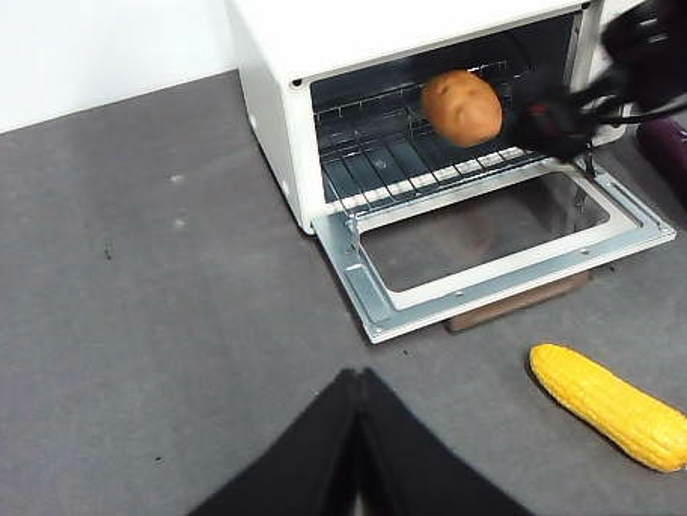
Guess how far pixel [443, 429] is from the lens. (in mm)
538 mm
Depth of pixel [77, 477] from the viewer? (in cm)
53.4 cm
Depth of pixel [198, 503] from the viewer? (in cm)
51.2 cm
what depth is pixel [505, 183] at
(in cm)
67.7 cm
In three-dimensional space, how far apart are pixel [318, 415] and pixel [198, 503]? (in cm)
44.6 cm
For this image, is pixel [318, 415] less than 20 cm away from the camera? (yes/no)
yes
